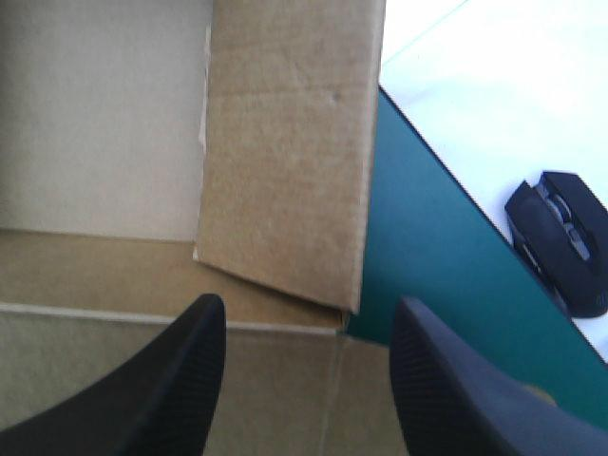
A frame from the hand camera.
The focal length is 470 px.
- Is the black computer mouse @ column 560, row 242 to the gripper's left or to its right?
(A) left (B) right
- B
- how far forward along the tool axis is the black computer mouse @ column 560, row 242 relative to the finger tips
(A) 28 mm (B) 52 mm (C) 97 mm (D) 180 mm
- D
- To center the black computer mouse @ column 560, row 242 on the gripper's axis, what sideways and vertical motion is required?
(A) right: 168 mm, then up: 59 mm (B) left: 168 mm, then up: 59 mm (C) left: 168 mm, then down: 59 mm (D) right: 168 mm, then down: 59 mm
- D
